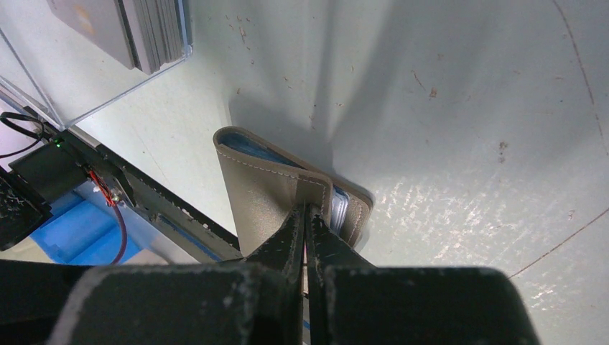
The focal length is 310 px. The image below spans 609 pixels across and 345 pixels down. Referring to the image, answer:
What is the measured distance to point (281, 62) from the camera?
117 millimetres

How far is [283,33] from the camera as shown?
10.8 centimetres

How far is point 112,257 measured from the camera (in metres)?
0.573

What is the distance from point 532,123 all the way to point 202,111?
0.150 metres

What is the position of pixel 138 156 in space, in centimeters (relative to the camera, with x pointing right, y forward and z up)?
(-15.7, 28.7, 1.6)

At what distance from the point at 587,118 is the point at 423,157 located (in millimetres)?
44

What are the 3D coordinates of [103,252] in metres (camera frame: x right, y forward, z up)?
(-0.383, 0.574, -0.148)

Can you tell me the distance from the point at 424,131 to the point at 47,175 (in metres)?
0.431

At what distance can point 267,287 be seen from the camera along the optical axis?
34mm

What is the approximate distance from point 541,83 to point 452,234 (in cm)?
6.7

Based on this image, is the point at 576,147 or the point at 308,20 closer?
the point at 576,147

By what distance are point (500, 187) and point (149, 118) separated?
21.7 cm

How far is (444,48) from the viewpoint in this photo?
0.082m

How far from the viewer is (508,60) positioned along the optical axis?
0.246 feet

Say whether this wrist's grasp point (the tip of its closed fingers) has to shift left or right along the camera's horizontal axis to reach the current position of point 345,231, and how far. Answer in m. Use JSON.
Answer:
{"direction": "right", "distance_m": 0.019}

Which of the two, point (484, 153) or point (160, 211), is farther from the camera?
point (160, 211)

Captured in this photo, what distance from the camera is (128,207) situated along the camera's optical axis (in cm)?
44.6

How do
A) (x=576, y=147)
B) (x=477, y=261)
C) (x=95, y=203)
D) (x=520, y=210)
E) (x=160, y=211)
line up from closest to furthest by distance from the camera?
(x=576, y=147)
(x=520, y=210)
(x=477, y=261)
(x=160, y=211)
(x=95, y=203)

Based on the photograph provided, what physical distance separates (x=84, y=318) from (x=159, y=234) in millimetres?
464

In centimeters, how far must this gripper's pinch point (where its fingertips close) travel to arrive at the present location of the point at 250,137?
4.5

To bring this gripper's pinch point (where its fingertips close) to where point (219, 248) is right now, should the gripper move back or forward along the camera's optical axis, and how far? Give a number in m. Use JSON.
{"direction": "forward", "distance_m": 0.164}

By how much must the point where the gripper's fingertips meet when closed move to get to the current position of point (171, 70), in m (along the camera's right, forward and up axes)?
(-0.071, 0.014, 0.072)

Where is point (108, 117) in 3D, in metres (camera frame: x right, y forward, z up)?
(-0.175, 0.269, 0.050)

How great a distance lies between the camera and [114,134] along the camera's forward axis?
28.7cm

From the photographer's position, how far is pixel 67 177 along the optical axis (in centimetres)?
37.4

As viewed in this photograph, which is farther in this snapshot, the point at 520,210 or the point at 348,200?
the point at 348,200

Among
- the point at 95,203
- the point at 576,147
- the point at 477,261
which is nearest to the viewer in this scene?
the point at 576,147
